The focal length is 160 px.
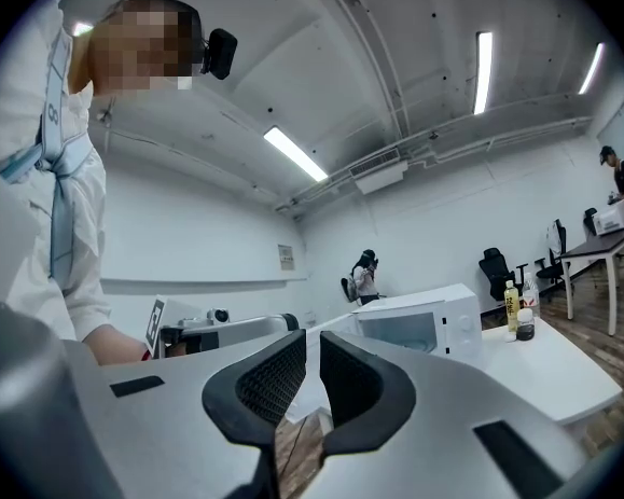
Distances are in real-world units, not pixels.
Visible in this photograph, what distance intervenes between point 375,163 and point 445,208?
1.534 m

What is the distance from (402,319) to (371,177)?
2496 mm

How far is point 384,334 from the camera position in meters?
0.735

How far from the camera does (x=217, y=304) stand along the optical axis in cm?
197.4

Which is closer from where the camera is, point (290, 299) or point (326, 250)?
point (290, 299)

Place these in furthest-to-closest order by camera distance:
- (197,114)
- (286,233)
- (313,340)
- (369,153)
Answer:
(286,233)
(369,153)
(197,114)
(313,340)

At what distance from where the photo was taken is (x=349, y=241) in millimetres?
3322

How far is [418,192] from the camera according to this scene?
269.3cm

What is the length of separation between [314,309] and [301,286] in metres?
0.639

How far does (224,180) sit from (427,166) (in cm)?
344.6

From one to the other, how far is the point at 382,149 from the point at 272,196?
201.2cm

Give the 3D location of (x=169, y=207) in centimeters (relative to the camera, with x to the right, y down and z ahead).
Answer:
(-187.1, -55.5, 170.7)

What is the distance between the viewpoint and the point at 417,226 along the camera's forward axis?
8.771ft

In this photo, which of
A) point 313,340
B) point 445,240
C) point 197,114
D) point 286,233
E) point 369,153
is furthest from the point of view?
point 286,233

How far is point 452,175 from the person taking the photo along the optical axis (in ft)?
7.738

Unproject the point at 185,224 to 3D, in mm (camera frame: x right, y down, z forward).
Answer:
(-1689, -333, 1854)

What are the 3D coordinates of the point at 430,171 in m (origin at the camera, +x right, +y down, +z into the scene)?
(2.298, -1.505, 2.581)

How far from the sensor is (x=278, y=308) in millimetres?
2797

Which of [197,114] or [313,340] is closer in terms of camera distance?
[313,340]

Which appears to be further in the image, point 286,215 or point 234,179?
point 286,215

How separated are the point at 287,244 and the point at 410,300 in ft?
9.946

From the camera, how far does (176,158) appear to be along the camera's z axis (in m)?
1.681

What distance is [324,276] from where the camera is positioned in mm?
3505
